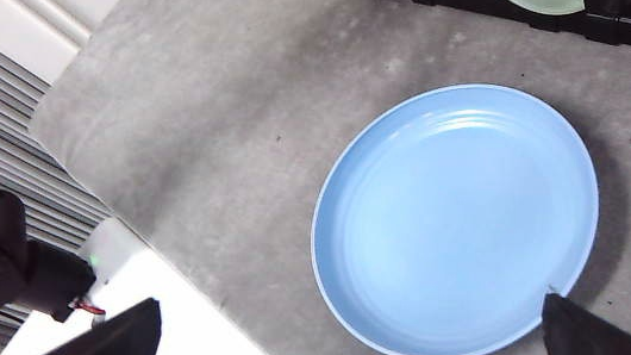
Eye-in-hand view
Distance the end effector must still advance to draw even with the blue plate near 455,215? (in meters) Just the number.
0.235
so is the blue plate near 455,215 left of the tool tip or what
Nope.
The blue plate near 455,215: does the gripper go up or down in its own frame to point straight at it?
down
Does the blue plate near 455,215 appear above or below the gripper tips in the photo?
Above.
